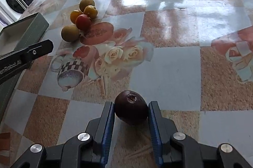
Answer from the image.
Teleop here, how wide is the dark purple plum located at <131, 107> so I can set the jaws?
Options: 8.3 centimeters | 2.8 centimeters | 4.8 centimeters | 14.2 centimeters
2.8 centimeters
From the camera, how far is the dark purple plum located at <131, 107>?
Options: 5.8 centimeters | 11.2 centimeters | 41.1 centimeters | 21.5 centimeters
11.2 centimeters
